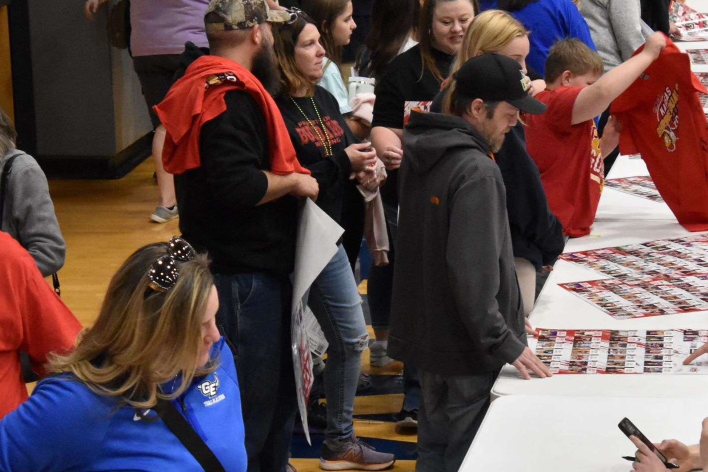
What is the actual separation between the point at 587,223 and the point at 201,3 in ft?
11.5

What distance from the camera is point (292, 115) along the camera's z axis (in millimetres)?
4627

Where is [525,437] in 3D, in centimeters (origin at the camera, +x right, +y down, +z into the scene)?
(43, 51, 372)

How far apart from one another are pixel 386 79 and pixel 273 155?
41.6 inches

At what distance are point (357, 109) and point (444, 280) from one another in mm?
1459

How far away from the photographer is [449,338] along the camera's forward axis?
401cm

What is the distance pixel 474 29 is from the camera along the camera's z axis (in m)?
4.56

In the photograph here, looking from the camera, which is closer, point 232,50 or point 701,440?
point 701,440

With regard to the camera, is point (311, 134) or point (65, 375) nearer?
point (65, 375)

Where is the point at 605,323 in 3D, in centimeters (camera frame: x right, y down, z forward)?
(75, 26, 442)

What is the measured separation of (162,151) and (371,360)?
2.16 m

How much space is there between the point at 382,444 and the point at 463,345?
1636 mm

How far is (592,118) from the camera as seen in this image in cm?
495

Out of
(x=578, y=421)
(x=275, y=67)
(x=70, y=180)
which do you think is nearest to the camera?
(x=578, y=421)

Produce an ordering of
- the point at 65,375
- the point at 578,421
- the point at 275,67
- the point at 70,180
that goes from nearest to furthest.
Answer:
the point at 65,375
the point at 578,421
the point at 275,67
the point at 70,180

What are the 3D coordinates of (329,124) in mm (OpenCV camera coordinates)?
(-76, -354, 4705)

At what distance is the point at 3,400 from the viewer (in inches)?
122

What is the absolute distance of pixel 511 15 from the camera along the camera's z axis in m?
5.51

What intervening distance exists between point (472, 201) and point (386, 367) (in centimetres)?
245

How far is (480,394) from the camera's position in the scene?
4076mm

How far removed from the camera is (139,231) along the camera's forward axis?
8107 millimetres

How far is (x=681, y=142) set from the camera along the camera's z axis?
5155 mm

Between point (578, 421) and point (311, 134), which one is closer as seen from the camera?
point (578, 421)
